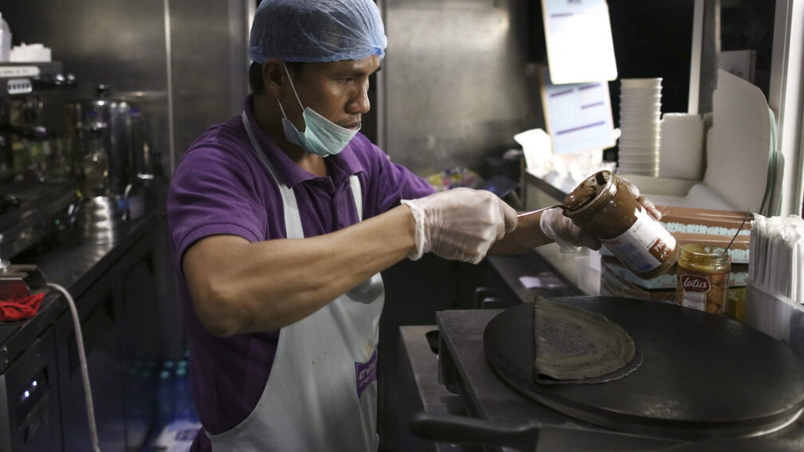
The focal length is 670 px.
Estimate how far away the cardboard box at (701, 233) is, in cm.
146.5
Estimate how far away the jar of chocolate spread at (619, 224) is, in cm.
124.6
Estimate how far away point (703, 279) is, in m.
1.285
